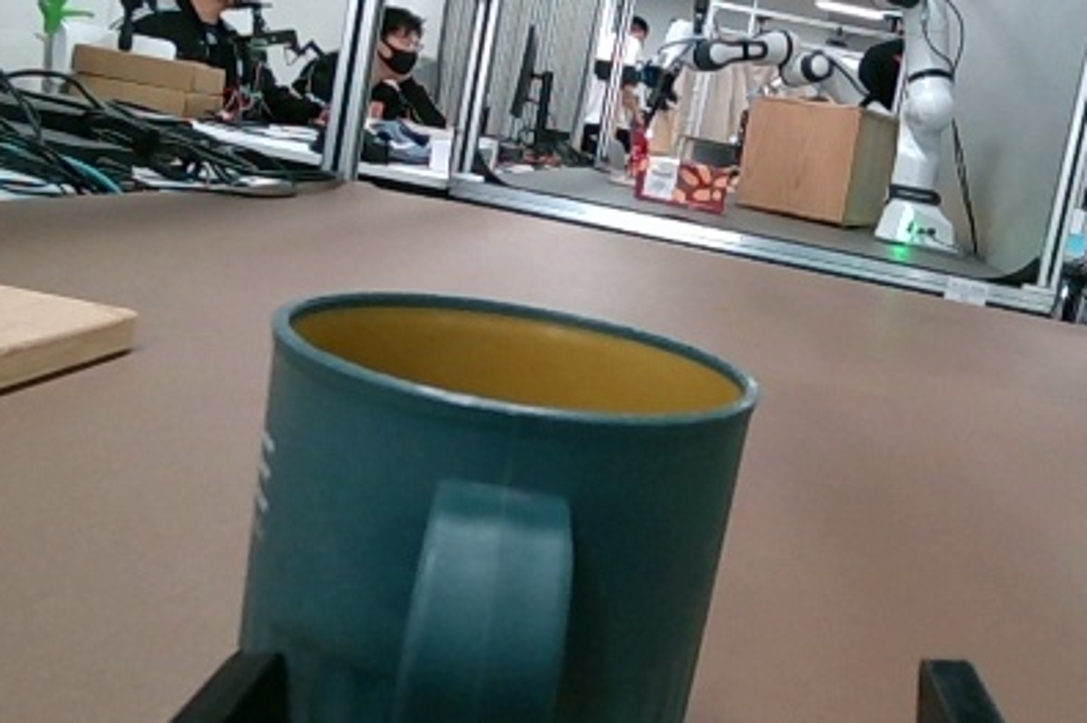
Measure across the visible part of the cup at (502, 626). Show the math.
Actual size ≈ 6.9 cm
Endpoints: (244, 598), (698, 649)
Size in the image = √((698 - 244)² + (649 - 598)²) = 457 px
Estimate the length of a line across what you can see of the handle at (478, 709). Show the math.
Actual size ≈ 1.8 cm
Endpoints: (397, 696), (549, 721)
Size in the image = √((549 - 397)² + (721 - 696)²) = 154 px
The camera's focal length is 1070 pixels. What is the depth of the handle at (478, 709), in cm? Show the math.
Distance = focal length · actual size / size in the image = 1070 · 1.8 / 154 = 12.5 cm
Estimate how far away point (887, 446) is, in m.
0.558
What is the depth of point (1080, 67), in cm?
214.7
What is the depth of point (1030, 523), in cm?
46.7
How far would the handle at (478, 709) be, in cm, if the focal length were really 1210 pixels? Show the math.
Distance = focal length · actual size / size in the image = 1210 · 1.8 / 154 = 14.1 cm
